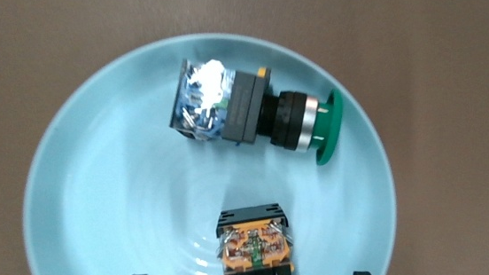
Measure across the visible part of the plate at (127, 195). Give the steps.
Physical size ~ 18.4 cm
Edges: (25, 196), (394, 196)
Size in pixels = 394 - 25 = 369 px
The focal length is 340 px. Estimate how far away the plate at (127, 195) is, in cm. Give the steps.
Distance = focal length * physical size / size in pixels = 340 * 18.4 / 369 = 17.0 cm
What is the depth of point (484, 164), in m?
0.202
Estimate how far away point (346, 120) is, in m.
0.177
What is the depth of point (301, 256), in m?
0.194
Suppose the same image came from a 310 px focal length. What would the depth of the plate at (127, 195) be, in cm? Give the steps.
Distance = focal length * physical size / size in pixels = 310 * 18.4 / 369 = 15.5 cm
